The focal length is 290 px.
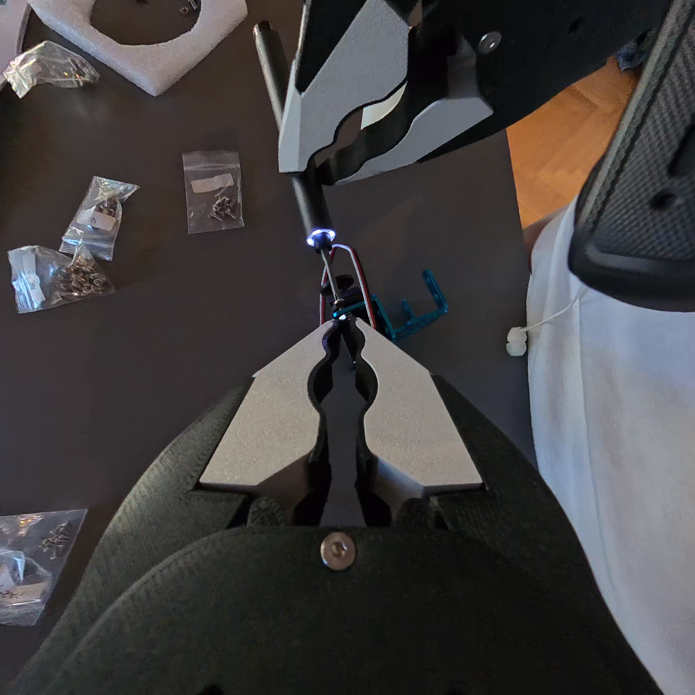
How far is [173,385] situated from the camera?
19.1 cm

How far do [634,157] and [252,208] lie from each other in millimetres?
222

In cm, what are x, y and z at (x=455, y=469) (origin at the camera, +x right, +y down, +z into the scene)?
(2.5, 2.8, 6.7)

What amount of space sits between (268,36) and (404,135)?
12.2 cm

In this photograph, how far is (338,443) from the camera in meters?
0.192

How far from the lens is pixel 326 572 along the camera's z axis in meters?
0.048

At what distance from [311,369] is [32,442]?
0.204 meters

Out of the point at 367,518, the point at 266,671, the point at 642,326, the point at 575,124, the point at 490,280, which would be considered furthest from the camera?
the point at 575,124

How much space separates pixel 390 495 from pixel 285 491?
0.025 metres

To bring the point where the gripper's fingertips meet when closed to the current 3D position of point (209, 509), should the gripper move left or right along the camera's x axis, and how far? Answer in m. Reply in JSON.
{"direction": "left", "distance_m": 0.028}

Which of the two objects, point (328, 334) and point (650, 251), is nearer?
point (650, 251)

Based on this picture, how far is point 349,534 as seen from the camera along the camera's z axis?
0.052 metres

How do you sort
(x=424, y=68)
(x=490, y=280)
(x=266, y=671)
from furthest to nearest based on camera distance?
1. (x=490, y=280)
2. (x=424, y=68)
3. (x=266, y=671)

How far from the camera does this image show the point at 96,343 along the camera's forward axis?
19.2 cm

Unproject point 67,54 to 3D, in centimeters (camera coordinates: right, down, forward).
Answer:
(-20.6, -21.6, 21.5)

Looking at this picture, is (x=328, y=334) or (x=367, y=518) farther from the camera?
(x=367, y=518)

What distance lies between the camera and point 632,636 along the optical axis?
0.140 m

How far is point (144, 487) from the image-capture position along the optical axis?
64mm

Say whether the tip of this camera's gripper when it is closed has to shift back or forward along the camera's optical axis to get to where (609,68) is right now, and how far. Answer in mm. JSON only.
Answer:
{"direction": "forward", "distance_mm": 1569}

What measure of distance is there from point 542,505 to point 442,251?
19.9 centimetres

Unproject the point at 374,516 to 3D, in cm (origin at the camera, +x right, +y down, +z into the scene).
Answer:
(1.7, 10.7, 18.4)

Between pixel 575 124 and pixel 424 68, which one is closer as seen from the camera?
pixel 424 68

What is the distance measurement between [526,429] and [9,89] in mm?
458

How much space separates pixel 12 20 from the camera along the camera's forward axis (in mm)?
232

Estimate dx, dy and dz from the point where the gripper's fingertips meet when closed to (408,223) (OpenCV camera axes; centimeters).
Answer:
(4.8, -8.2, 7.4)

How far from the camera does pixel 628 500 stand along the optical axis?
13.9 centimetres

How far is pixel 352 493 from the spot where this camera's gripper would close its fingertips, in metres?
0.113
